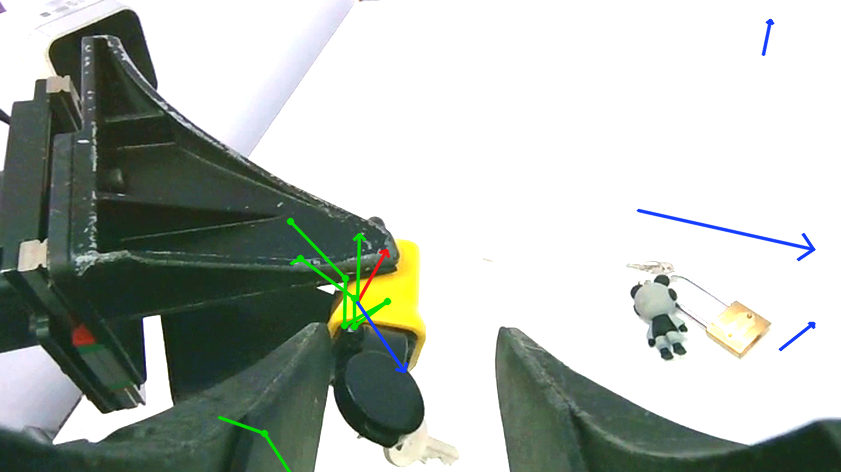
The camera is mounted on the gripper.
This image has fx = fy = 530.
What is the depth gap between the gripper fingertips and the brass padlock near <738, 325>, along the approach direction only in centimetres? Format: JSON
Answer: {"value_cm": 11.2}
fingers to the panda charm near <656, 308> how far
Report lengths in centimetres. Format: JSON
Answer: {"value_cm": 27.1}
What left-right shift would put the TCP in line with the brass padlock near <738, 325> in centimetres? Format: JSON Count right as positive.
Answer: {"right_cm": 21.0}
